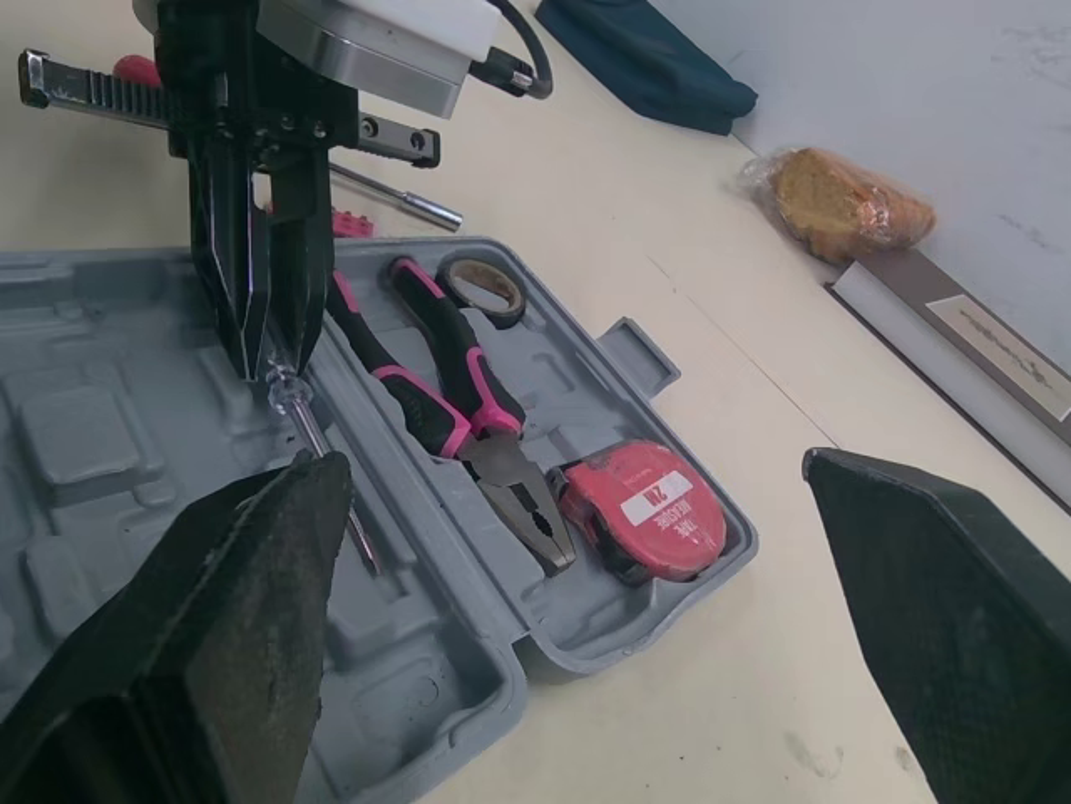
will need to grip the red round tape measure, how wide is it
(in millimeters) 57 millimeters
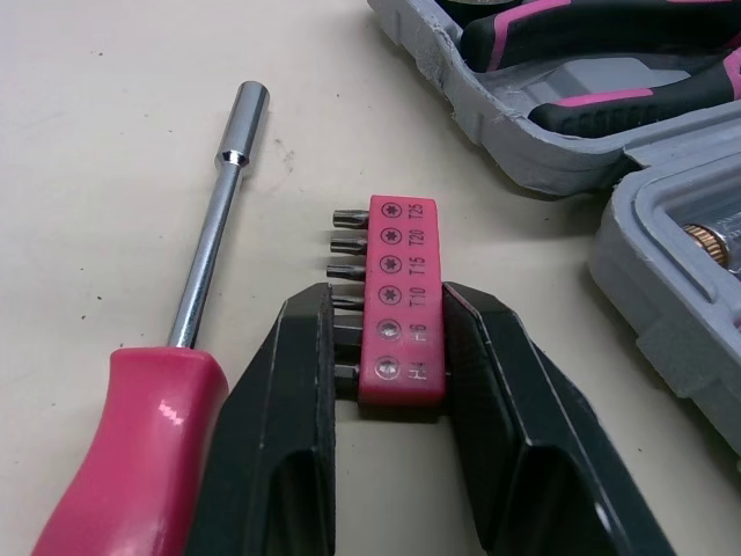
will need to grip the pink perforated handle near [402, 361], how wide is it
(in millimeters) 15 millimeters
